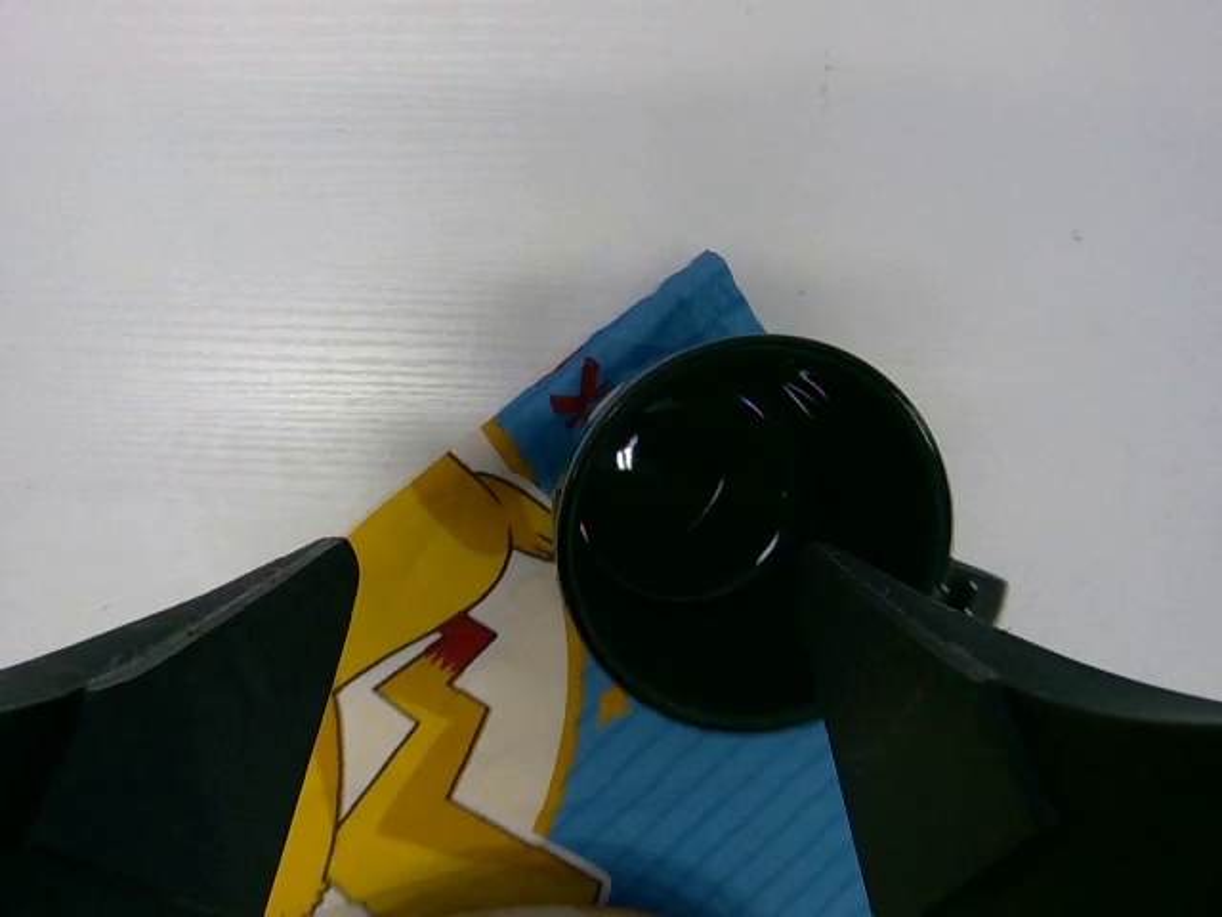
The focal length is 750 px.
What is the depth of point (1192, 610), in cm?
26.9
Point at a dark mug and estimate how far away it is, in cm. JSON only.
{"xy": [749, 449], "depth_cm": 21.5}
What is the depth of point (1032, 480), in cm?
25.7
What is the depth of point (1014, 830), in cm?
7.2
